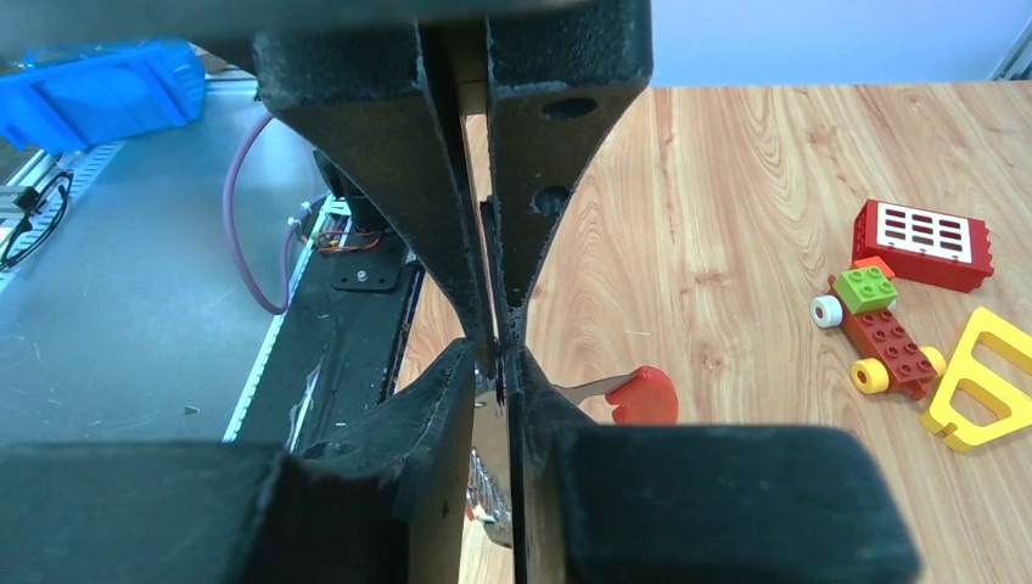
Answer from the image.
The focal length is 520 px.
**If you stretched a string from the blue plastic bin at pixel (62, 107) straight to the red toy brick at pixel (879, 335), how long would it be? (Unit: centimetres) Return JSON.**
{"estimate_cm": 96.8}

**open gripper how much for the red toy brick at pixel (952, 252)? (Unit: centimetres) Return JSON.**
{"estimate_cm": 6.8}

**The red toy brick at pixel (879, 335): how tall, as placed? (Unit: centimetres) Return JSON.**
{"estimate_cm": 3.2}

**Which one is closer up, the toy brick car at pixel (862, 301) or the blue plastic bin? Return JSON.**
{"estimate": "toy brick car"}

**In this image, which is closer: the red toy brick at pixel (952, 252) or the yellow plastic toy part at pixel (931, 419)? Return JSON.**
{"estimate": "yellow plastic toy part"}

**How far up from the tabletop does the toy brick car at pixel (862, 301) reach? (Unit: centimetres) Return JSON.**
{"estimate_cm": 4.9}

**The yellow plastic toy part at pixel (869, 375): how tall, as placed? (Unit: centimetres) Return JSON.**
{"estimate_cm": 2.6}

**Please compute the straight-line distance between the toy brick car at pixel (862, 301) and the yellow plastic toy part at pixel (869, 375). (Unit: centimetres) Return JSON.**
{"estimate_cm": 6.0}

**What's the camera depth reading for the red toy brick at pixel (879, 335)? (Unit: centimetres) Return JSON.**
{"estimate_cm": 42.2}

